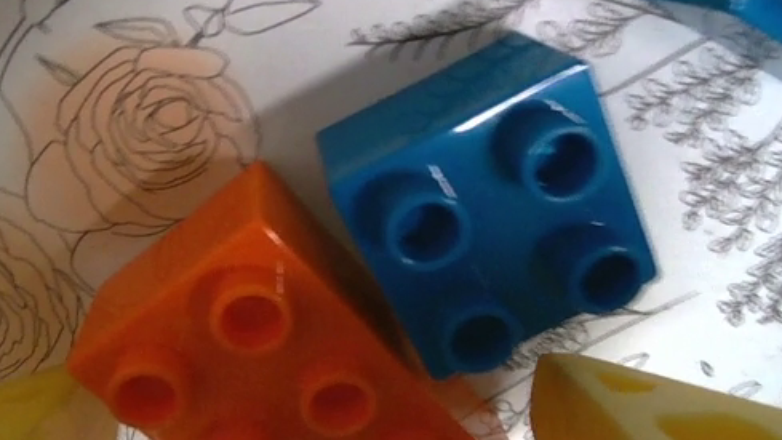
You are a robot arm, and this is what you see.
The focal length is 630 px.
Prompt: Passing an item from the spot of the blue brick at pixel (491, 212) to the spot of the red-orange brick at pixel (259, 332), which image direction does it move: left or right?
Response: Left.

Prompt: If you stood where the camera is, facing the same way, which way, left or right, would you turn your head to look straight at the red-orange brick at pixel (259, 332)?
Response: Left.

